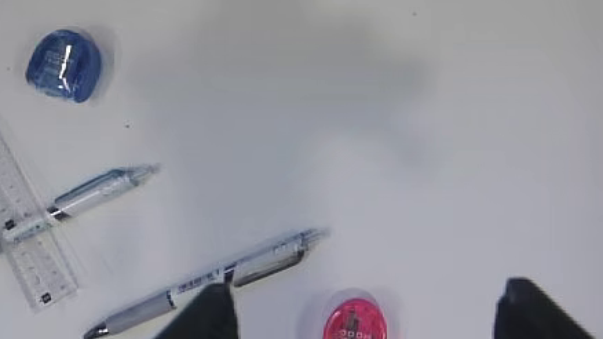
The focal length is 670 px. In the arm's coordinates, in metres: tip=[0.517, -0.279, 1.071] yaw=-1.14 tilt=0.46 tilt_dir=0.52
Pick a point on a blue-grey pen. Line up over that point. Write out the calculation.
Blue-grey pen: at (280, 254)
Spot straight below the gripper: (374, 217)
Gap right in the image ≈ -0.056 m
Gap up in the image ≈ -0.021 m
Image right, in the arm's axes = (cos(yaw), sin(yaw)) = (cos(-1.14), sin(-1.14)) = (0.418, -0.909)
Image up, in the arm's axes = (-sin(yaw), cos(yaw)) = (0.909, 0.418)
Move = gap right × image right + gap up × image up = -0.056 × (0.418, -0.909) + (-0.021) × (0.909, 0.418) = (-0.042, 0.042) m
Target = tip + move = (0.517, -0.279) + (-0.042, 0.042) = (0.475, -0.237) m
Length of the move = √((-0.042)² + 0.042²) = 0.059 m
Lined up to begin with (within 0.02 m)? 0.059 ≥ 0.02, so no
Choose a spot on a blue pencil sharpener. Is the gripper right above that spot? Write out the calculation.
Blue pencil sharpener: at (64, 68)
Spot straight below the gripper: (374, 217)
Gap right in the image ≈ -0.183 m
Gap up in the image ≈ 0.090 m
Image right, in the arm's axes = (cos(yaw), sin(yaw)) = (cos(-1.14), sin(-1.14)) = (0.418, -0.909)
Image up, in the arm's axes = (-sin(yaw), cos(yaw)) = (0.909, 0.418)
Move = gap right × image right + gap up × image up = -0.183 × (0.418, -0.909) + 0.090 × (0.909, 0.418) = (0.005, 0.204) m
Target = tip + move = (0.517, -0.279) + (0.005, 0.204) = (0.522, -0.075) m
Length of the move = √(0.005² + 0.204²) = 0.204 m
Lined up (within 0.02 m)? 0.204 ≥ 0.02, so no
